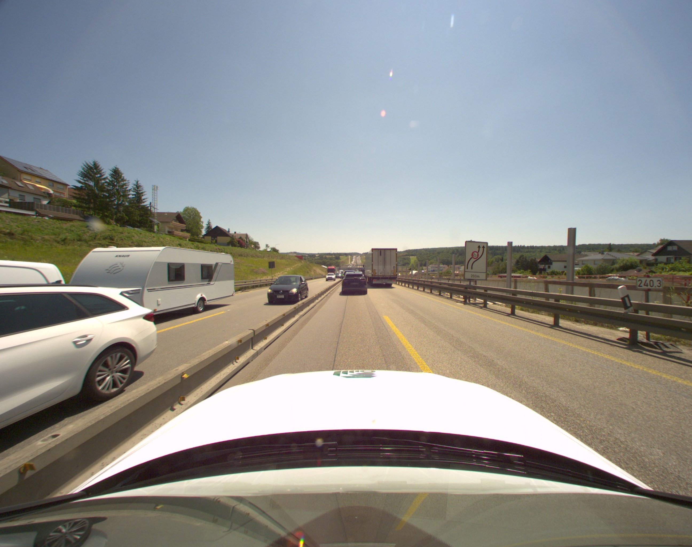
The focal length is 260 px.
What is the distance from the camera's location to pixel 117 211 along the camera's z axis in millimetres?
59863

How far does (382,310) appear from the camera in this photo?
1041cm

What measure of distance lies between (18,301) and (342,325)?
595cm

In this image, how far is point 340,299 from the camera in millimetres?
15011

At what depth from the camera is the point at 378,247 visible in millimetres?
26190

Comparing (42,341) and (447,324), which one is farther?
(447,324)

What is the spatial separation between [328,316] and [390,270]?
698 inches

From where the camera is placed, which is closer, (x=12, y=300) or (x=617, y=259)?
(x=12, y=300)

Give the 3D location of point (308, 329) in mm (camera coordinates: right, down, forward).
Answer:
(-1165, 1546, 7080)

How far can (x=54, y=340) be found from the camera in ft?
8.51

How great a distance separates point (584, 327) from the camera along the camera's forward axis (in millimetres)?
7073

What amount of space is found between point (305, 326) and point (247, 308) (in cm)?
529

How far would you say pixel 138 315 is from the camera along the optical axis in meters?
3.72

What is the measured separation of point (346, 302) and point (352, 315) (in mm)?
3732

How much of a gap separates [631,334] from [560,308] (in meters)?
1.42

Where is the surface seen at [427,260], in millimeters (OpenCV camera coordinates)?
(11091, -1690, 37600)

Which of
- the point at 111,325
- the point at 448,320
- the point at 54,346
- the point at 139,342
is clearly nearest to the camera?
the point at 54,346

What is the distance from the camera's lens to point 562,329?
6759 mm

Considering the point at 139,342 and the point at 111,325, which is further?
the point at 139,342

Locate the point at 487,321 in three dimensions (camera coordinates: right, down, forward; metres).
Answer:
(4.20, 1.50, 7.98)

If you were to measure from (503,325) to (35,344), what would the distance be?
28.9 ft

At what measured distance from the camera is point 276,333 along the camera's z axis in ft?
20.2

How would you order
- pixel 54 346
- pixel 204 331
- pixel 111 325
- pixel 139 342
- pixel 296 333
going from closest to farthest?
pixel 54 346 < pixel 111 325 < pixel 139 342 < pixel 296 333 < pixel 204 331
